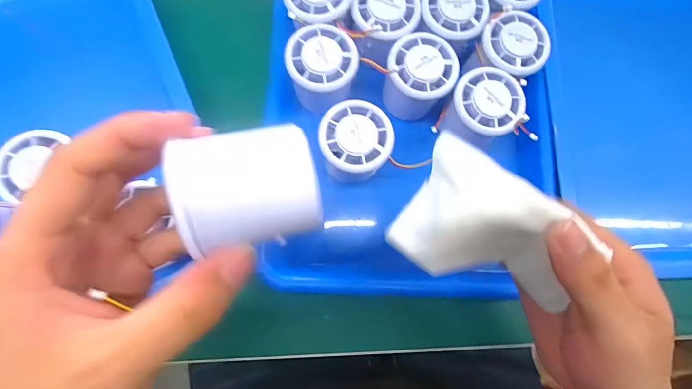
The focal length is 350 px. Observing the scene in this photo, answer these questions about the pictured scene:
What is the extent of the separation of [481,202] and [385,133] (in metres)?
0.108

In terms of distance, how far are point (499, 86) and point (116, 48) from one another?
0.364 metres

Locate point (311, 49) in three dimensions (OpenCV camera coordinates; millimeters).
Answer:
(-27, -112, 273)

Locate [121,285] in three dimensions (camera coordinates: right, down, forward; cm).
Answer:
(-10.9, 4.4, 17.1)

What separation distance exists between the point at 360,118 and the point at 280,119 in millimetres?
76

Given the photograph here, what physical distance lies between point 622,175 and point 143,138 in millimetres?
683

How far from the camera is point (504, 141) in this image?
0.325m

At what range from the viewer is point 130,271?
0.176 metres

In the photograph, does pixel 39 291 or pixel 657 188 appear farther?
pixel 657 188

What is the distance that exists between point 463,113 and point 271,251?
7.37 inches

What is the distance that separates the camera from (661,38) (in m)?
0.455

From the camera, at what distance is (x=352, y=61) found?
27.8 centimetres

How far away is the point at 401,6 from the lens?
28.1 centimetres

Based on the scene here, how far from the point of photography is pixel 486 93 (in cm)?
27.3

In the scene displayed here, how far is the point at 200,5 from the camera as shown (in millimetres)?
354

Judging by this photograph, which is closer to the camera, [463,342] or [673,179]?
[463,342]

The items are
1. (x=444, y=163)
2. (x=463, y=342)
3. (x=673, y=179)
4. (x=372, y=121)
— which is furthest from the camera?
(x=673, y=179)

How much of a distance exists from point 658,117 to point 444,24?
397mm

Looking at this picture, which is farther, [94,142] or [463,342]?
[463,342]

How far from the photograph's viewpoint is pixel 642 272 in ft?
0.577

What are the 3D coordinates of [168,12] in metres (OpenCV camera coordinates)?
(-0.171, -0.176, 0.342)

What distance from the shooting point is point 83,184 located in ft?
0.457

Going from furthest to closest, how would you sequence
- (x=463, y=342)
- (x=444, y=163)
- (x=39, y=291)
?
1. (x=463, y=342)
2. (x=444, y=163)
3. (x=39, y=291)
